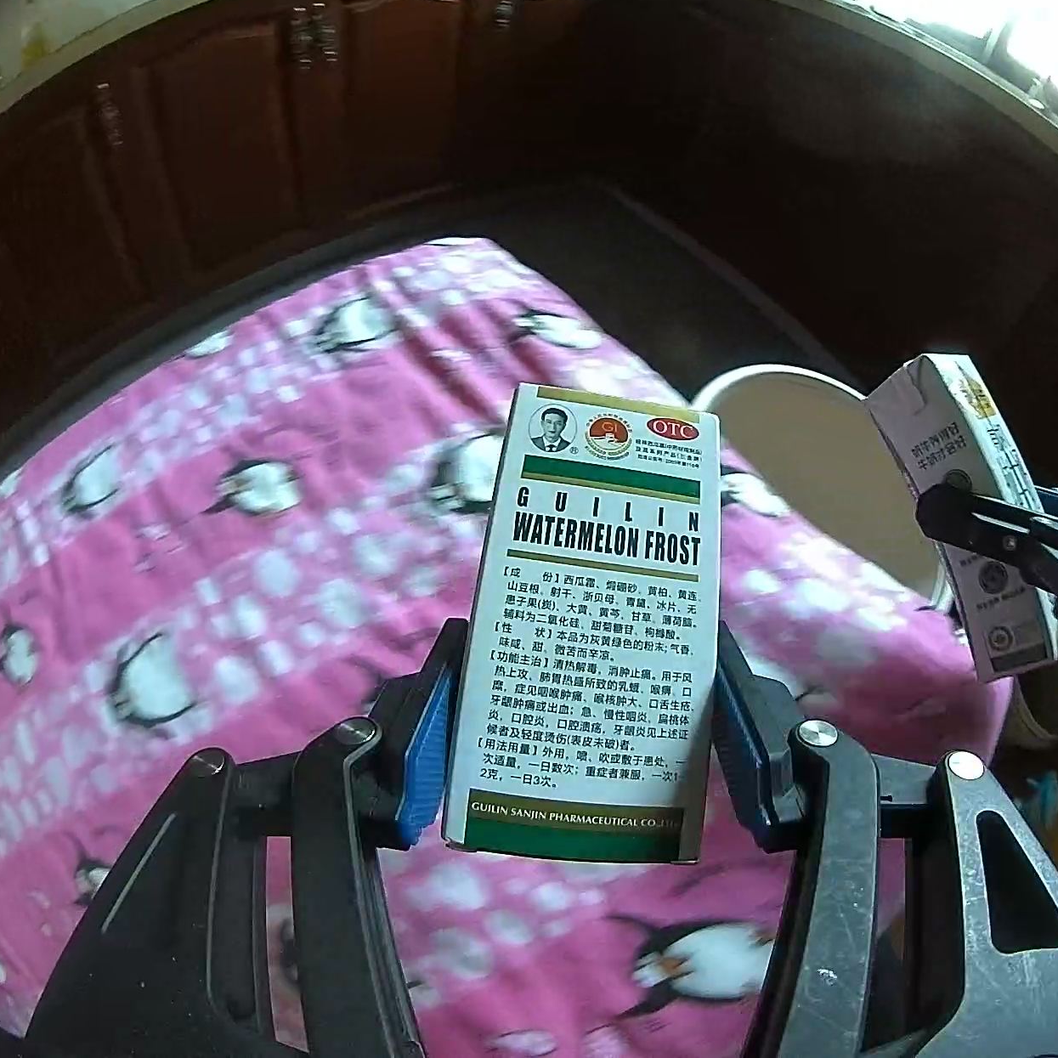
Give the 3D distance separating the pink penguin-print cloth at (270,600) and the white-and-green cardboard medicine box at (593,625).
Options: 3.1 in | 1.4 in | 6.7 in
6.7 in
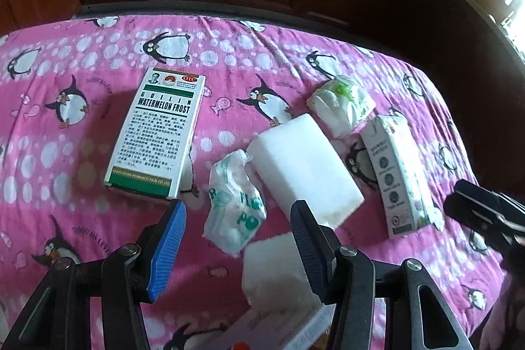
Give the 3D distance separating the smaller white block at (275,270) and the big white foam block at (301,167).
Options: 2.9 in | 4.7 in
2.9 in
